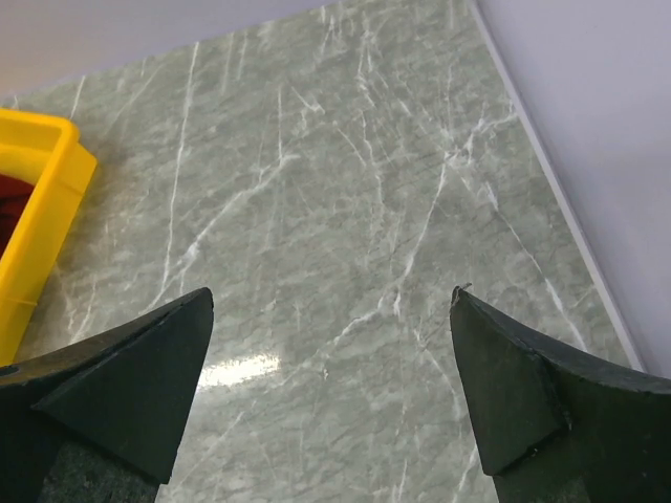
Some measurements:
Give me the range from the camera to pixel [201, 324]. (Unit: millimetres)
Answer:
It's 139 millimetres away.
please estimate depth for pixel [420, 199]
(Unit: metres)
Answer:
Looks like 0.417 metres.
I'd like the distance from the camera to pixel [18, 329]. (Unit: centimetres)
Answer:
41.0 centimetres, roughly.
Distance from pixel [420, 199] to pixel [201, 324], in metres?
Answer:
Just about 0.315 metres.
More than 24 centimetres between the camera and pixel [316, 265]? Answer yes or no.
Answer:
yes
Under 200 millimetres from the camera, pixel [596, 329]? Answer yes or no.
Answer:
no
